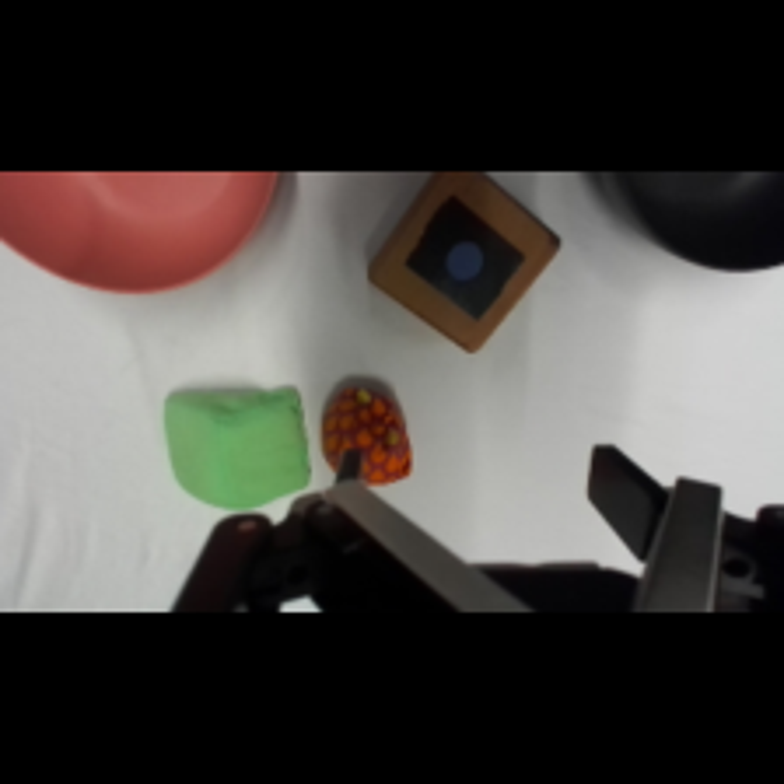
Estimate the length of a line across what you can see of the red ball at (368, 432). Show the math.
Actual size ≈ 5.7 cm
Endpoints: (323, 432), (404, 432)
Size in the image = 404 − 323 = 81 px
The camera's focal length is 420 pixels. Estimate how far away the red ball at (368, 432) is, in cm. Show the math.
Depth = focal length × actual size / size in the image = 420 × 5.7 / 81 = 29.6 cm
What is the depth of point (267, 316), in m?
0.302
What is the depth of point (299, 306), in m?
0.301
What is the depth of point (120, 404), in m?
0.319
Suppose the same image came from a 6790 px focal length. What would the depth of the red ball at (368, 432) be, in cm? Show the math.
Depth = focal length × actual size / size in the image = 6790 × 5.7 / 81 = 477.8 cm
